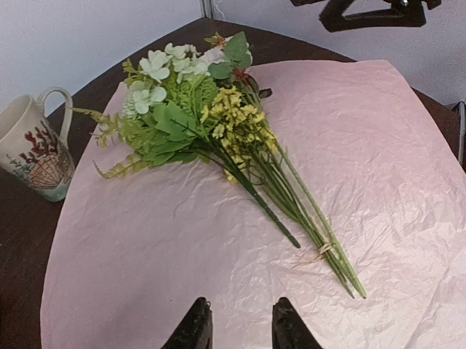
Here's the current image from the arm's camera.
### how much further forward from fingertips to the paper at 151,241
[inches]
About 5.4 inches.

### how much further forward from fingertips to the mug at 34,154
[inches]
About 5.9 inches.

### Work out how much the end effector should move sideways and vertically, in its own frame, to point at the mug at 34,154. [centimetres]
Go 24.6 centimetres left and 2.6 centimetres up.

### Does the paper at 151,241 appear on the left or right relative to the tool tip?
Confirmed: left.

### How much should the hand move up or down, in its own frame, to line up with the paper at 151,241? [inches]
It's 3.0 inches down.

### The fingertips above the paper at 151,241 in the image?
No.

